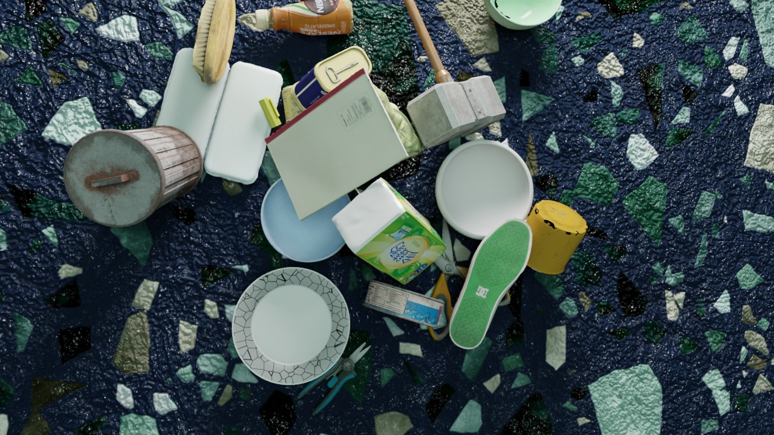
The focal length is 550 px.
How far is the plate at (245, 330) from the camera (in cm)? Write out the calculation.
Opposite edges: (231, 326), (350, 326)
True size parallel to the image plane ≈ 19.5 cm
Apparent size = 350 - 231 = 119 px
Depth = focal length · true size / apparent size = 550 · 19.5 / 119 = 90.1 cm
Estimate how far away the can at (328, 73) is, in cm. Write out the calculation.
Opposite edges: (295, 95), (367, 55)
True size parallel to the image plane ≈ 13.9 cm
Apparent size = √((367 - 295)² + (95 - 55)²) = 82 px
Depth = focal length · true size / apparent size = 550 · 13.9 / 82 = 93.2 cm
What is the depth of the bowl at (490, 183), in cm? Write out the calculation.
Opposite edges: (481, 139), (481, 239)
True size parallel to the image plane ≈ 17.9 cm
Apparent size = 239 - 139 = 100 px
Depth = focal length · true size / apparent size = 550 · 17.9 / 100 = 98.5 cm
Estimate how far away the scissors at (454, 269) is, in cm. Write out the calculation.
Opposite edges: (442, 219), (442, 339)
True size parallel to the image plane ≈ 21.7 cm
Apparent size = 339 - 219 = 120 px
Depth = focal length · true size / apparent size = 550 · 21.7 / 120 = 99.5 cm
